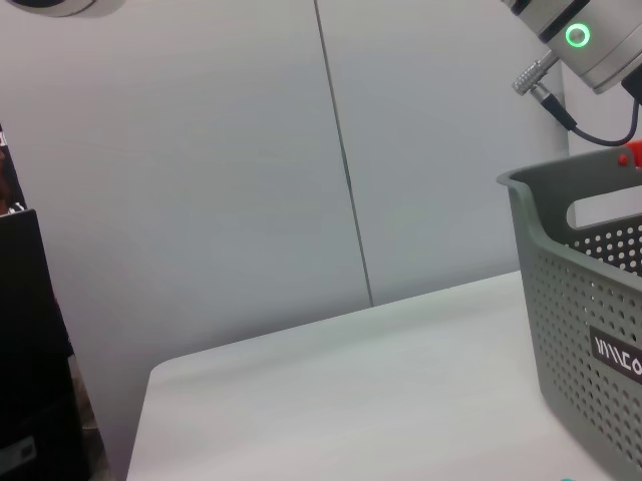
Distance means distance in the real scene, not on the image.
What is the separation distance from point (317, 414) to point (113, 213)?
379 millimetres

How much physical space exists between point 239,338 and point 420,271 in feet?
0.882

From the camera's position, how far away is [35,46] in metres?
0.714

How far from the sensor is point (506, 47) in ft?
2.581

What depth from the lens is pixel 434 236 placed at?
847mm

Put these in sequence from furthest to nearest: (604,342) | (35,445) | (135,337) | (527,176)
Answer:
1. (135,337)
2. (35,445)
3. (527,176)
4. (604,342)

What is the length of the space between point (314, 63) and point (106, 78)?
251 mm

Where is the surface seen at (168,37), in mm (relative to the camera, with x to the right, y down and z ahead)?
(-190, -247, 734)

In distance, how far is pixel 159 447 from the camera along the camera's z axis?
22.71 inches

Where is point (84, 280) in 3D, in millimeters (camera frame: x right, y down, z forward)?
(-308, 47, 779)

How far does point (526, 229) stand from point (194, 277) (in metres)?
0.486

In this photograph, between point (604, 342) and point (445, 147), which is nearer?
point (604, 342)

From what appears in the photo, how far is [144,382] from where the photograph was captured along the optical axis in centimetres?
81.6

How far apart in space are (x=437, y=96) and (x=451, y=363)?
1.181ft

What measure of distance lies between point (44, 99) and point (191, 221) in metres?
0.222

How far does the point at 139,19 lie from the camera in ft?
2.380

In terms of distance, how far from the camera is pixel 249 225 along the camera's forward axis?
801 millimetres

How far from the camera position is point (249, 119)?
0.772 meters

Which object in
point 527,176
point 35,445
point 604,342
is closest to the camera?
point 604,342

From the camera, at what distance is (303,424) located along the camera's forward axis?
563 mm

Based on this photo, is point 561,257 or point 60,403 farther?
point 60,403

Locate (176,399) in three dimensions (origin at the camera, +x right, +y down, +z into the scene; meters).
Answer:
(-0.165, 0.171, 0.670)

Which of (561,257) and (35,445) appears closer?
(561,257)
